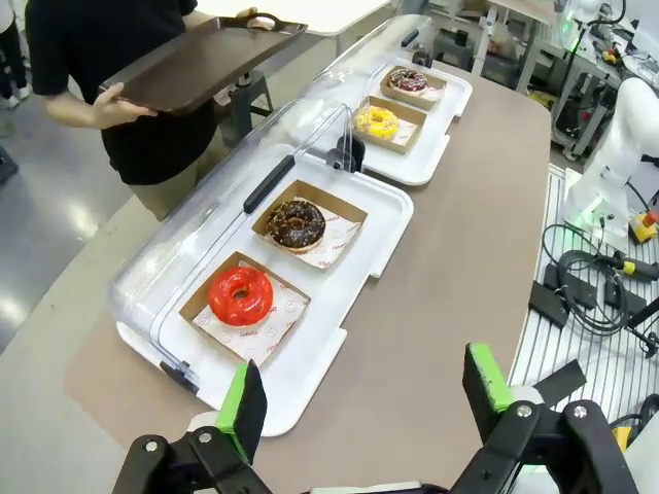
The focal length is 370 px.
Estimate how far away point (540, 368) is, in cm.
64.2
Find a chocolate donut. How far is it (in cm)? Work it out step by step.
Position in the image: (296, 223)
Endpoints: (272, 236), (320, 212)
Size in the image = sqrt((320 - 272)**2 + (236 - 212)**2) = 54 px
True size ~ 8.7 cm
Distance = focal length * true size / size in the image = 370 * 8.7 / 54 = 59.6 cm
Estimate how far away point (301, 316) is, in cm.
52.2
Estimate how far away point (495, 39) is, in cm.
198.8
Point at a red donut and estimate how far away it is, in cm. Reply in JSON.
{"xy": [240, 295], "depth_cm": 51.5}
